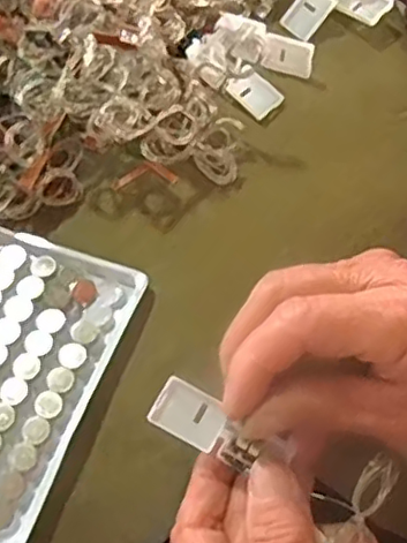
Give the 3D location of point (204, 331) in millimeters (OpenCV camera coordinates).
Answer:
(1, 27, 314)

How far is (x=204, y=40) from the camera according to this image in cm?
37.9

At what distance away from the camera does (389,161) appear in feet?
1.16

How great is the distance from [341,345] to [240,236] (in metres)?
0.12

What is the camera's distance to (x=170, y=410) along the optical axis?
0.27 m

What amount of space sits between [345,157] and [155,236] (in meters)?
0.11

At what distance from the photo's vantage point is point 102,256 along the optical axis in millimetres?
328

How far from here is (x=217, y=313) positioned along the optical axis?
317mm

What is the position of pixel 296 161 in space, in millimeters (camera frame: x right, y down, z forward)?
(48, -55, 354)

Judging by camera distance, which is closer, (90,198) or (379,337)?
(379,337)

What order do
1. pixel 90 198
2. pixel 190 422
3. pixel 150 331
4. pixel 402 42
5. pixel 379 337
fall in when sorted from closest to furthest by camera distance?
pixel 379 337 < pixel 190 422 < pixel 150 331 < pixel 90 198 < pixel 402 42

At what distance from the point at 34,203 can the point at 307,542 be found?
0.20 metres

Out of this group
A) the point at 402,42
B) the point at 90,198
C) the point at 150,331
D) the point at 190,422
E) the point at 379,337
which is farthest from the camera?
the point at 402,42

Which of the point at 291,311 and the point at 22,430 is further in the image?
the point at 22,430

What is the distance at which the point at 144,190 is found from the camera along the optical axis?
350mm

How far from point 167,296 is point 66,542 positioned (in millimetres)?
113

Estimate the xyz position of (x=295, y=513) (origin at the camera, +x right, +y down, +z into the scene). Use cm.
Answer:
(3.2, 8.5, 23.8)

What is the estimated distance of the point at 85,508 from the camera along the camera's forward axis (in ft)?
0.93

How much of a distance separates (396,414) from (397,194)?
13.7cm

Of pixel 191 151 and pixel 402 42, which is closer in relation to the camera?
pixel 191 151

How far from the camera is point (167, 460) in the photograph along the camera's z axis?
0.946 ft

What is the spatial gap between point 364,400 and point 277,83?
200 millimetres

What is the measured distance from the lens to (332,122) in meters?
0.37
